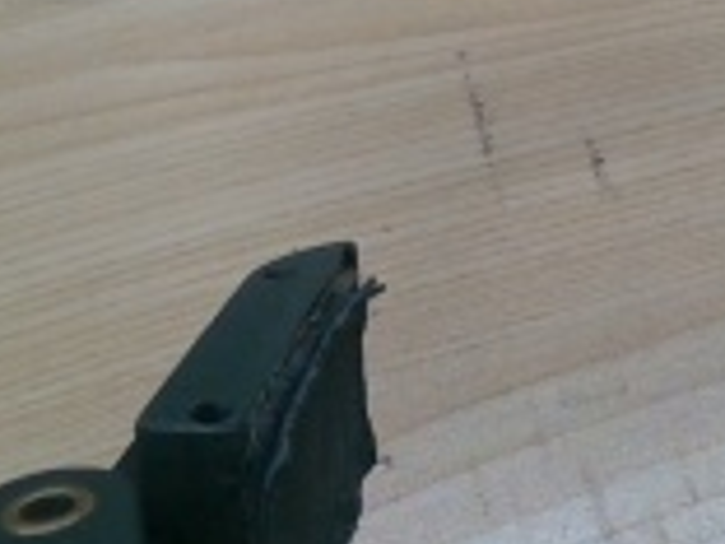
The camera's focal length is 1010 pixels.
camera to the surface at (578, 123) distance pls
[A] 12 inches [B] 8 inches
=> [B] 8 inches
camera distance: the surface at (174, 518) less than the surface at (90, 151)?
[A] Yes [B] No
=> [A] Yes
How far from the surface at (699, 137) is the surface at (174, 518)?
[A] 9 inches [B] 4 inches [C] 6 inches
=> [C] 6 inches
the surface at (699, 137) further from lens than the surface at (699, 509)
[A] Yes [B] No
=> [A] Yes
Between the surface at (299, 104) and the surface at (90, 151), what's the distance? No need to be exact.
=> 2 inches
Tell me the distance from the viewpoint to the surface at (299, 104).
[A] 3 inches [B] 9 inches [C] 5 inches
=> [B] 9 inches
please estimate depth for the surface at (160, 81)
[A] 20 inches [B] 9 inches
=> [B] 9 inches
